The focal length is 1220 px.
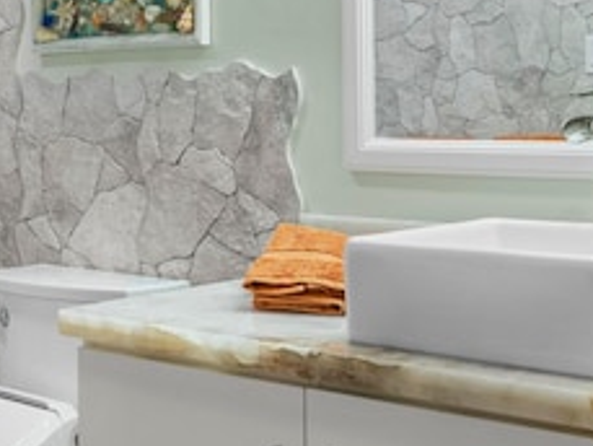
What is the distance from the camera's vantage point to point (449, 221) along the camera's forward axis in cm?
205

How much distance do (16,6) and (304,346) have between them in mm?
1502

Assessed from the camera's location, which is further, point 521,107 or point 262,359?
point 521,107

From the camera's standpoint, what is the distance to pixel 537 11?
6.31ft

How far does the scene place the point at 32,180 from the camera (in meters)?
2.74

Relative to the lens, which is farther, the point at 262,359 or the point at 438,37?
the point at 438,37

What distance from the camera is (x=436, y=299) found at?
1.49 m

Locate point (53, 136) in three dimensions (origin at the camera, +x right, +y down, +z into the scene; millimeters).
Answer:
(-538, -192, 2680)

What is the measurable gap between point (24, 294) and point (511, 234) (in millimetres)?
1086

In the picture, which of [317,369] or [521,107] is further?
[521,107]

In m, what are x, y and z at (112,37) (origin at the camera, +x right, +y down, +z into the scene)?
(-0.38, -0.38, 2.51)

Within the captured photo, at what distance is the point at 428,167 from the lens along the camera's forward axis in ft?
6.74

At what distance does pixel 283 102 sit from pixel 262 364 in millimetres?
789

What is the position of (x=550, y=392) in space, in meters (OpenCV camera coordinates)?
(0.27, 0.18, 1.32)

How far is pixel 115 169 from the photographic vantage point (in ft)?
8.39

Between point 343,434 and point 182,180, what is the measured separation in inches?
39.5

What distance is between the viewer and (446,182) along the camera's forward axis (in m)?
2.05

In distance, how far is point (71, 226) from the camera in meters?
2.65

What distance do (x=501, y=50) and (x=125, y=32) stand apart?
863mm

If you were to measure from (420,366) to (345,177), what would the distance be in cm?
78

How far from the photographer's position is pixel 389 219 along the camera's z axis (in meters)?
2.12
